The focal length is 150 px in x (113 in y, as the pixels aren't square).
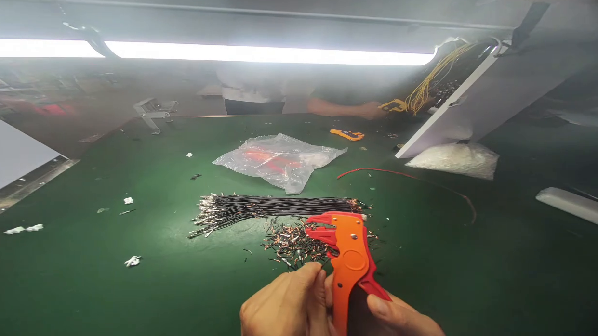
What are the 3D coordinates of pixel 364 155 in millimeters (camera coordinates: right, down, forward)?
(214, -57, 524)

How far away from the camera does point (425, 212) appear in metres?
0.351

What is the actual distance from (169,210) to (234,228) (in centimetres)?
15.2

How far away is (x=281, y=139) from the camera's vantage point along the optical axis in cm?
53.5

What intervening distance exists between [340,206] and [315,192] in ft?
0.225

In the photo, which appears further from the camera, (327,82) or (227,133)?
(327,82)

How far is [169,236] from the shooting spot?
259mm

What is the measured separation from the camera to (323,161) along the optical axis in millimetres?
449

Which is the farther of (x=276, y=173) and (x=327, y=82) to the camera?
(x=327, y=82)

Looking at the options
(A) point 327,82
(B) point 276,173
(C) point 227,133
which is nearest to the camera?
(B) point 276,173

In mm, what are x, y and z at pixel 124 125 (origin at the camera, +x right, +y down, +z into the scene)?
(-754, -246, 592)

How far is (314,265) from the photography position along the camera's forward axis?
156mm

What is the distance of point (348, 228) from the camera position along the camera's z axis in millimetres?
187

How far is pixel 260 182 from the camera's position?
15.16 inches

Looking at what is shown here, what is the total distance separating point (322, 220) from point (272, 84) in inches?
35.87

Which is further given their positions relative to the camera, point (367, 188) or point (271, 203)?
point (367, 188)

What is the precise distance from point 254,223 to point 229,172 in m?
0.202

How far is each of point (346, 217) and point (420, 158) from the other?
1.407ft

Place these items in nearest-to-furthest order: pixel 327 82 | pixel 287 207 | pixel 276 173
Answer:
pixel 287 207 → pixel 276 173 → pixel 327 82

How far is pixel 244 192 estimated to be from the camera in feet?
1.154

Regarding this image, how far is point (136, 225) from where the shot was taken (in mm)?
270

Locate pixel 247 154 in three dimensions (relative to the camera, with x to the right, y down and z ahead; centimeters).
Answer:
(-12.9, -4.5, 36.8)

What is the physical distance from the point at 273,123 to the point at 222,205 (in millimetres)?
531
